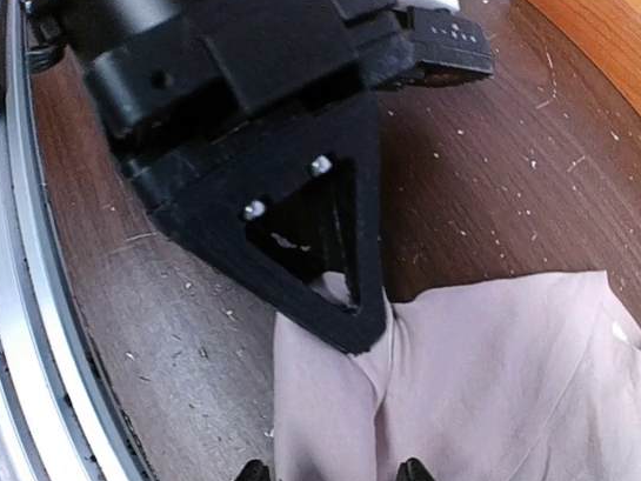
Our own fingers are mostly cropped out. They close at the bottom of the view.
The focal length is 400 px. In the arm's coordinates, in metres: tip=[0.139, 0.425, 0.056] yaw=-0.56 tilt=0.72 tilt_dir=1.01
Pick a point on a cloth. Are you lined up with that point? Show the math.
Cloth: at (507, 383)
Spot straight below the gripper: (332, 463)
Gap right in the picture ≈ 0.066 m
Gap up in the picture ≈ 0.023 m
Picture right, in the arm's axes = (cos(yaw), sin(yaw)) = (cos(-0.56), sin(-0.56)) = (0.847, -0.531)
Picture up, in the arm's axes = (-sin(yaw), cos(yaw)) = (0.531, 0.847)
Move = gap right × picture right + gap up × picture up = 0.066 × (0.847, -0.531) + 0.023 × (0.531, 0.847) = (0.068, -0.016) m
Goal = tip + move = (0.139, 0.425) + (0.068, -0.016) = (0.207, 0.409) m
Length of the move = √(0.068² + (-0.016)²) = 0.070 m
Lined up (within 0.02 m)? 0.070 ≥ 0.02, so no
